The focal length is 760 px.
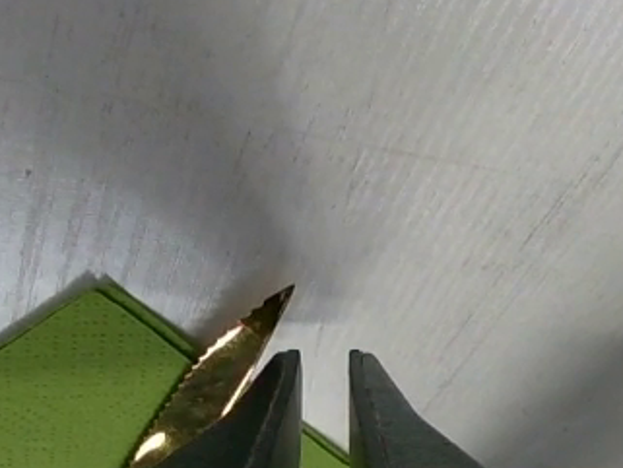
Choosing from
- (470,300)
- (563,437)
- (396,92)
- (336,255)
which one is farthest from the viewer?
(563,437)

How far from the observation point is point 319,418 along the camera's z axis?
0.18m

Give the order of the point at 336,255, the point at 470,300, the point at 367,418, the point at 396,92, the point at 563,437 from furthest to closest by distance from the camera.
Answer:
the point at 563,437, the point at 470,300, the point at 336,255, the point at 396,92, the point at 367,418

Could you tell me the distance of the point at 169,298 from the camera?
0.14m

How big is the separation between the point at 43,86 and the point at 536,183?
0.09m

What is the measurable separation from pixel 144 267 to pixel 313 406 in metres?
0.06

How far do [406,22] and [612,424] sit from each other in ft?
0.56

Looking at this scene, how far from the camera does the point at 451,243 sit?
15.7 centimetres

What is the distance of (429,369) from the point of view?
18.6 cm

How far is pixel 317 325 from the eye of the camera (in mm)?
162

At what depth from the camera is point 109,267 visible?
13.5cm

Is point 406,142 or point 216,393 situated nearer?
point 406,142

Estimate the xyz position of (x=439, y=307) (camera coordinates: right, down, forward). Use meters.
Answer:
(0.029, 0.017, 0.170)

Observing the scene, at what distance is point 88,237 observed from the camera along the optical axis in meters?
0.13

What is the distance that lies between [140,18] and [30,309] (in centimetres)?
5.8

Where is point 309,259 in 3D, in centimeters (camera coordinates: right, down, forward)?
(0.0, 0.5, 14.8)

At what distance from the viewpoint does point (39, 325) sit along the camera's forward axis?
0.14m

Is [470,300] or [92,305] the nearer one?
[92,305]

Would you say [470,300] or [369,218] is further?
[470,300]

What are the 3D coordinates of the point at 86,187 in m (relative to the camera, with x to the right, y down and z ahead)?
(-0.036, -0.007, 0.123)

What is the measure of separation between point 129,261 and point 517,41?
0.08 meters

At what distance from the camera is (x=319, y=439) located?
7.54 inches

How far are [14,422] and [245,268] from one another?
0.188 feet
